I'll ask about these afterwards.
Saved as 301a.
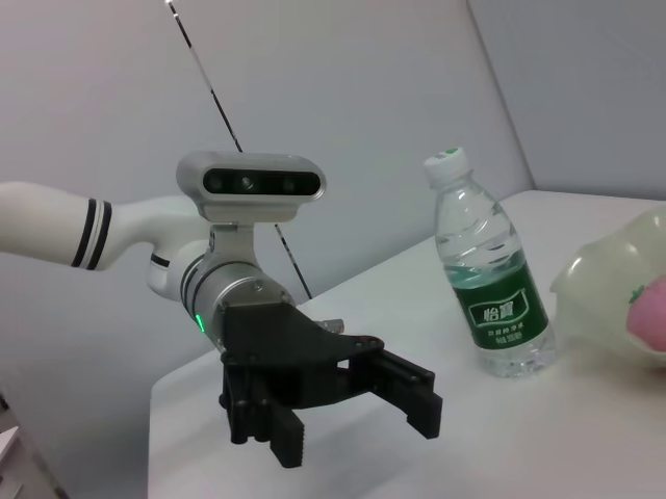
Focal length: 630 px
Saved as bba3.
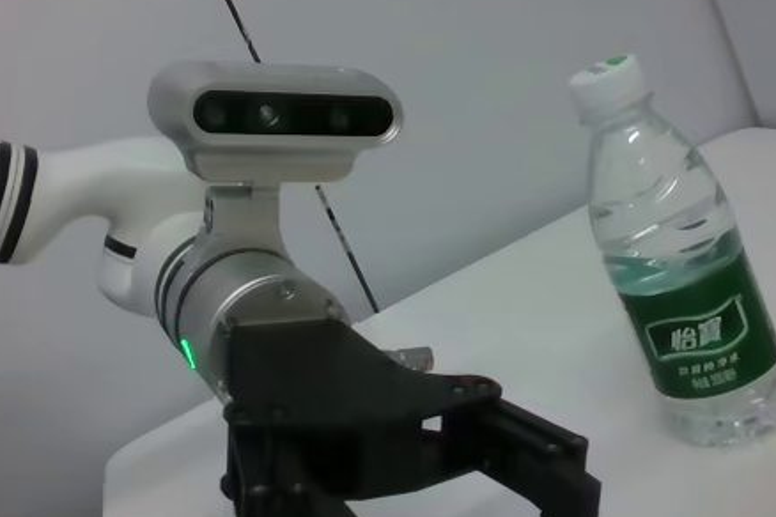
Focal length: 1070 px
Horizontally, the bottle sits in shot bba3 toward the right.
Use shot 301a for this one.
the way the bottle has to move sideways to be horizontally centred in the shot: left.
